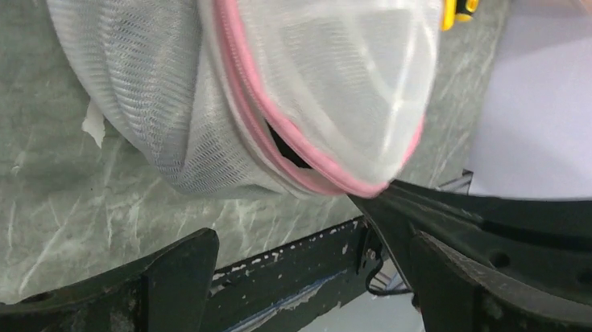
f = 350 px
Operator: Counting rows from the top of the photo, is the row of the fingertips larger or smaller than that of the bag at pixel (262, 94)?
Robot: The row number is larger for the fingertips.
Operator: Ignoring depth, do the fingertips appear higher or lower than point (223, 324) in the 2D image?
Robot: In the 2D image, the fingertips appear higher than point (223, 324).
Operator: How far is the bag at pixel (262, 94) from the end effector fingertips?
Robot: I estimate 6.3 cm.
